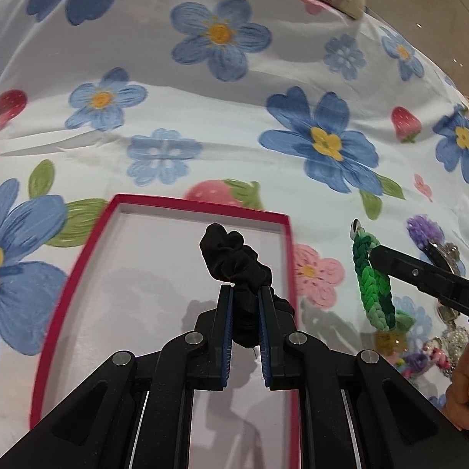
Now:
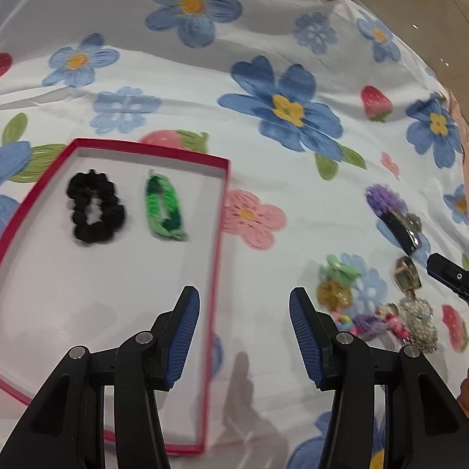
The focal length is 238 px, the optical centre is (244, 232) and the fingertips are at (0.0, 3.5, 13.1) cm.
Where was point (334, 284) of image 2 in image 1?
[392, 333]
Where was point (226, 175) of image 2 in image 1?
[288, 233]
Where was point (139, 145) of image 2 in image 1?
[191, 202]
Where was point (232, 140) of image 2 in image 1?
[282, 187]
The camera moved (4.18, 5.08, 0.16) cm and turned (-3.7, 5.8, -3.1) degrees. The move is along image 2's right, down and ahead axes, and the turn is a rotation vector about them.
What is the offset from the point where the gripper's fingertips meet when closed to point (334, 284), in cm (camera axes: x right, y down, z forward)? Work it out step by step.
In image 1: (392, 333)
Lens distortion: too large to triangulate
Depth ≈ 22.6 cm
Right of the camera ≈ 9.2 cm
Down from the camera ≈ 5.3 cm
Offset = (right, down, depth) - fingertips = (9.2, 5.3, 22.6) - (0.0, 3.5, 13.1) = (9.2, 1.8, 9.5) cm
Between the fingers? no
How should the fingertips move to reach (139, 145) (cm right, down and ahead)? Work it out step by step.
In image 1: (191, 202)
Lens distortion: too large to triangulate
Depth ≈ 25.4 cm
Right of the camera ≈ -12.7 cm
Down from the camera ≈ -10.6 cm
Offset = (right, down, depth) - fingertips = (-12.7, -10.6, 25.4) - (0.0, 3.5, 13.1) = (-12.7, -14.1, 12.3) cm
Between the fingers? no
